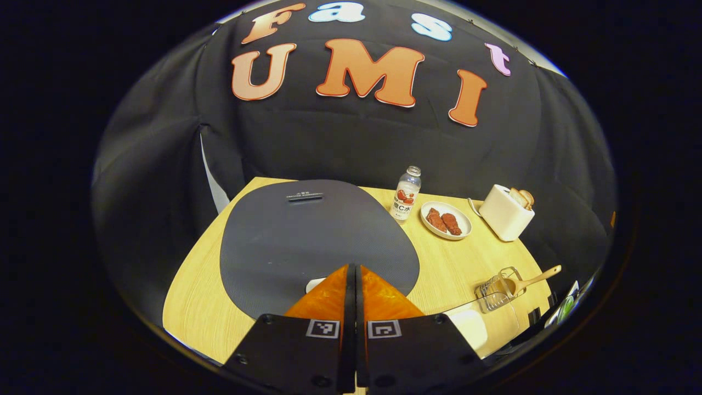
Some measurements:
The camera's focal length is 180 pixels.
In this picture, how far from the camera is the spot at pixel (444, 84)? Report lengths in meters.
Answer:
0.455 m
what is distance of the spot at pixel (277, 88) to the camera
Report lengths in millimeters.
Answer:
500 mm
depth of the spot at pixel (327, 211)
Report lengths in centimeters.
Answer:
22.8 cm
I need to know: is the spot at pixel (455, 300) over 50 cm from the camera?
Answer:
no
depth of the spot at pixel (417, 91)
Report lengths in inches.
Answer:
19.4 in
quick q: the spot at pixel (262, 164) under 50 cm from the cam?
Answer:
no
